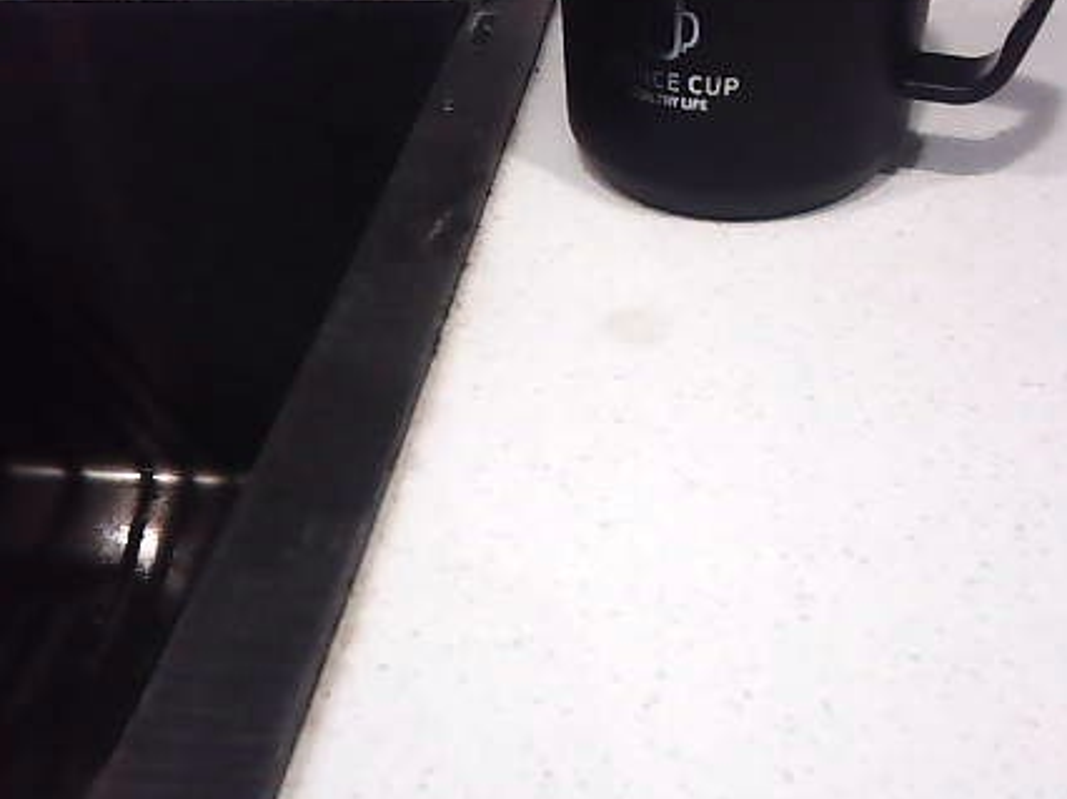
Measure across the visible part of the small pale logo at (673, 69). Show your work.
Actual size ≈ 2.0 cm
Endpoints: (649, 34), (705, 114)
Size in pixels = √((705 − 649)² + (114 − 34)²) = 98 px
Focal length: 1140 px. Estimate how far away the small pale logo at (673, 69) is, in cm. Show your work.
Depth = focal length × actual size / size in pixels = 1140 × 2.0 / 98 = 23.3 cm
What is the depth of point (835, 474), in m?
0.204
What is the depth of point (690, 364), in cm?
22.9
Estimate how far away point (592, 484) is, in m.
0.205
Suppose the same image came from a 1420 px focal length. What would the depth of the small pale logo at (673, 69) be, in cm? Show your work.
Depth = focal length × actual size / size in pixels = 1420 × 2.0 / 98 = 29.0 cm
